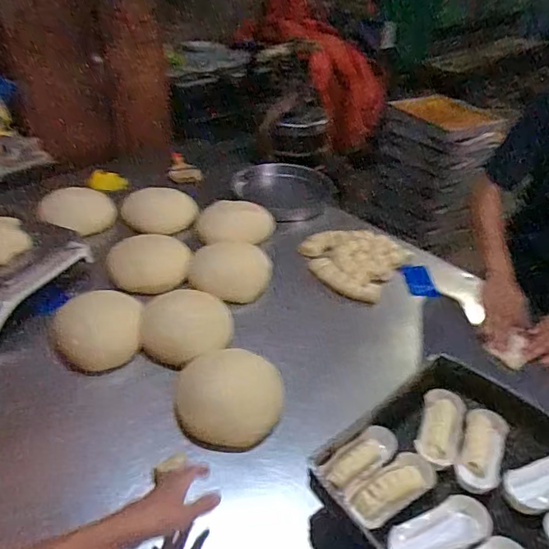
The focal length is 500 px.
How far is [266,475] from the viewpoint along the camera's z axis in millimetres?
802

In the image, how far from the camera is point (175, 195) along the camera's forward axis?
148.6 centimetres

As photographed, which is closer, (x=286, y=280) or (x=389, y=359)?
(x=389, y=359)

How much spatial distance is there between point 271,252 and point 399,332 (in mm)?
409

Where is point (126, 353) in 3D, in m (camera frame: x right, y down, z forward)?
(-0.305, 0.163, 1.030)

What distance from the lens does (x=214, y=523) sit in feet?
2.469

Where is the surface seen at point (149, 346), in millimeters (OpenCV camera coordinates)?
(-256, 148, 1031)

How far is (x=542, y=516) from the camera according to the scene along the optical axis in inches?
27.97

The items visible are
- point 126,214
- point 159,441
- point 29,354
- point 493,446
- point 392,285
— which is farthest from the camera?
point 126,214

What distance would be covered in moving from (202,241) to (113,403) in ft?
1.725

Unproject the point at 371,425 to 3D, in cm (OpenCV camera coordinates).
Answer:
(15.6, 24.4, 81.1)

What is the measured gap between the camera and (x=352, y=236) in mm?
1346

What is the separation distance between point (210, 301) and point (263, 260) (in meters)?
0.285

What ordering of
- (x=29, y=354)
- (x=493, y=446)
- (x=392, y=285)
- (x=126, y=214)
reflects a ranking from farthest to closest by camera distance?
(x=126, y=214) → (x=392, y=285) → (x=29, y=354) → (x=493, y=446)

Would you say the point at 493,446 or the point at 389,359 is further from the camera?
the point at 389,359

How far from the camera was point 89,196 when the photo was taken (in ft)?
4.871

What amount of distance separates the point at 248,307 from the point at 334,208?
0.494 metres

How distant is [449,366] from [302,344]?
32.3 cm

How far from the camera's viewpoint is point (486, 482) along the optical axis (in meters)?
0.758

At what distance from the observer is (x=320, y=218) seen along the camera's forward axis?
4.962 ft

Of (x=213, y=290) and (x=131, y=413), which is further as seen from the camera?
(x=213, y=290)

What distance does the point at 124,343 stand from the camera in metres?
1.039

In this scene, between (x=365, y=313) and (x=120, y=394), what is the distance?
56.8 cm
